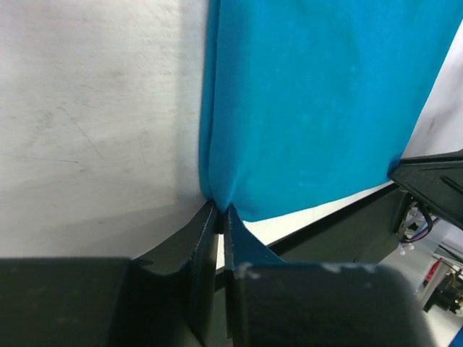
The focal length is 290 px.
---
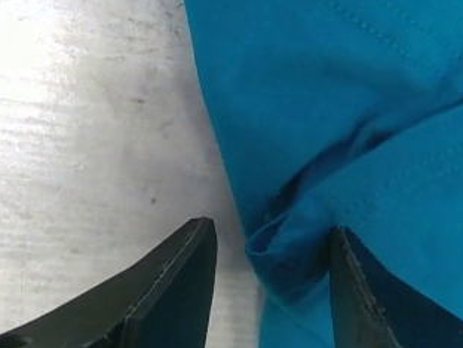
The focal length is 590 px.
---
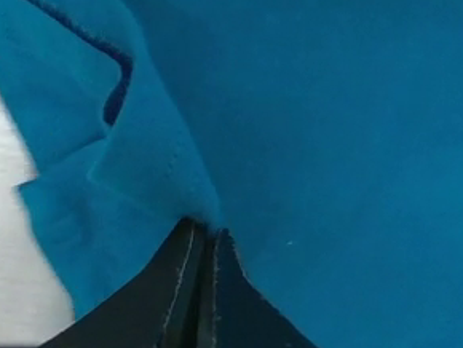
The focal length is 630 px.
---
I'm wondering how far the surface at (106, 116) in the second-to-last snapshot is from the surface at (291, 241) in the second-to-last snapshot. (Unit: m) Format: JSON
{"result_m": 0.056}
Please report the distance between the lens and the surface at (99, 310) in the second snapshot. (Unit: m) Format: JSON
{"result_m": 0.090}
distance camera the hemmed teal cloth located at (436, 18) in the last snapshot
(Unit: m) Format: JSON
{"result_m": 0.190}
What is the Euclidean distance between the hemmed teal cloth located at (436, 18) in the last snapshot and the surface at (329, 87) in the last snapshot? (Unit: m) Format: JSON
{"result_m": 0.038}
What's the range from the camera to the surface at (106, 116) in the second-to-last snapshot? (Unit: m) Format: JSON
{"result_m": 0.141}
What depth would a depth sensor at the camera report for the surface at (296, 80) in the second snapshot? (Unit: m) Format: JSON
{"result_m": 0.138}
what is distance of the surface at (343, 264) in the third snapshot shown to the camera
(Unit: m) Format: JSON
{"result_m": 0.214}
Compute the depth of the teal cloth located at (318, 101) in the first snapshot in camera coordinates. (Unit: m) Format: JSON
{"result_m": 0.156}
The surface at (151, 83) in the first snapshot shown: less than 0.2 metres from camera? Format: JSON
{"result": true}
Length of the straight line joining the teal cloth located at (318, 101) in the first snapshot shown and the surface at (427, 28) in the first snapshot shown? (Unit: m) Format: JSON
{"result_m": 0.114}
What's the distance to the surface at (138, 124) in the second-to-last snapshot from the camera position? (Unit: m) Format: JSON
{"result_m": 0.142}
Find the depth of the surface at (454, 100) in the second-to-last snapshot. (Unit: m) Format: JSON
{"result_m": 0.145}
